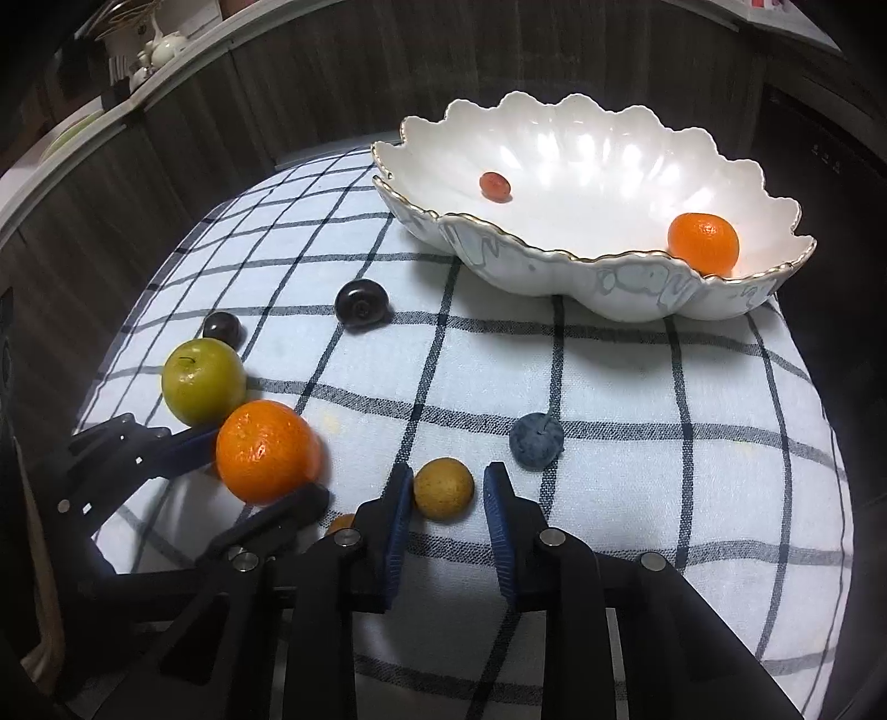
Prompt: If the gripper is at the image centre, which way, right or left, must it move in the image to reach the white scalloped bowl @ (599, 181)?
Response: right

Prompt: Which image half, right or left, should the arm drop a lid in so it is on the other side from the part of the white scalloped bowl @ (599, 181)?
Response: left

